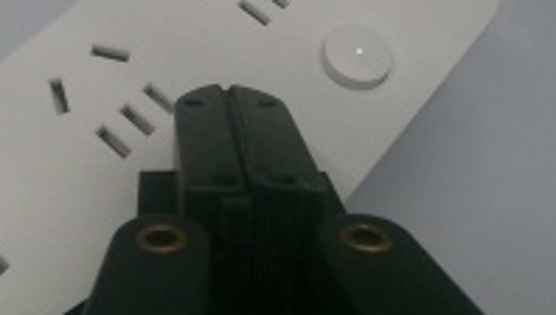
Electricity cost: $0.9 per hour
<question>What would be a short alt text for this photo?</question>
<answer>Dark gripper over a white power strip</answer>
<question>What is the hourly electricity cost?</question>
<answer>$0.9 per hour</answer>
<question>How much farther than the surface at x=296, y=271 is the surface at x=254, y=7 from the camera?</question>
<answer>4.9 cm</answer>
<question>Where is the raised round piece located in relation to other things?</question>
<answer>It is on the top face of the white slotted panel.</answer>
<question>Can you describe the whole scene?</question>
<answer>A dark gripper with two jaws held together reaches in from the bottom of the view. Beyond it is a white power strip with narrow slots and a round button, set against a plain greyish background.</answer>
